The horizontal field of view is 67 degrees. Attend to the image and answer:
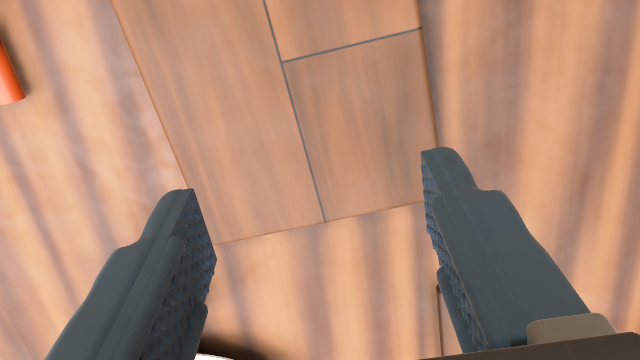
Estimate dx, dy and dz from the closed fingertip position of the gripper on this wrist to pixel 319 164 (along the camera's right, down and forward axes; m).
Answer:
(0.002, -0.018, 0.148)

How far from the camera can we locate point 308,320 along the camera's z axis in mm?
375

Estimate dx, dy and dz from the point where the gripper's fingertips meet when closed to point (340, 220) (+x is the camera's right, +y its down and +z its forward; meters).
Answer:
(0.016, 0.019, 0.181)

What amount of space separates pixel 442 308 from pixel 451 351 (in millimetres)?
44

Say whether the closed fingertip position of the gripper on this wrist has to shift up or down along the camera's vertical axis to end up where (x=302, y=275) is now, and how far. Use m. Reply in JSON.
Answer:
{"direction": "down", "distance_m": 0.061}

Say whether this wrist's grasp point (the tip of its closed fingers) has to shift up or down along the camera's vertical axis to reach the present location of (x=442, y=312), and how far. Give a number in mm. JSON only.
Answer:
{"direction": "down", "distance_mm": 88}

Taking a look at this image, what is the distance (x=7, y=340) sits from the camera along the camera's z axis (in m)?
0.382

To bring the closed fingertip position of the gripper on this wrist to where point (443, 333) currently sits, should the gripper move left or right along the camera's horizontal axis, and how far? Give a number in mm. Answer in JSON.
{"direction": "right", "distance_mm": 95}

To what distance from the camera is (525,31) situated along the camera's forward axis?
27.8 centimetres

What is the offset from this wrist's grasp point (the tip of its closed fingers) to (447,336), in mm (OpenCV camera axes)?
(98, 109, 214)

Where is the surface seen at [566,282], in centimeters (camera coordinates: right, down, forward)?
(4.3, 1.8, 8.6)

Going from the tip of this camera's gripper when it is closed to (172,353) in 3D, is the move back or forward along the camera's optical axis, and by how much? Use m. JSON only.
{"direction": "back", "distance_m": 0.038}

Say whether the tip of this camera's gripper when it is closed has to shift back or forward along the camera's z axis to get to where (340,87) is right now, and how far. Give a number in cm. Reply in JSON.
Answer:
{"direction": "forward", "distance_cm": 12.6}

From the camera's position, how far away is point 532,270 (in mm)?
89

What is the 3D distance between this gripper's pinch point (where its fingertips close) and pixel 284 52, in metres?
0.142

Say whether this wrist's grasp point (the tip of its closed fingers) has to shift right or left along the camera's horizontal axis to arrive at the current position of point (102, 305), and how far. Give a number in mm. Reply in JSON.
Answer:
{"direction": "left", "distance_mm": 44}

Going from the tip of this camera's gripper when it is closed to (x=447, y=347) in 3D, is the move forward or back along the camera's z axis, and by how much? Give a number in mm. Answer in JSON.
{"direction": "forward", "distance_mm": 220}

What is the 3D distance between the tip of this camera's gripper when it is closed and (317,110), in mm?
141
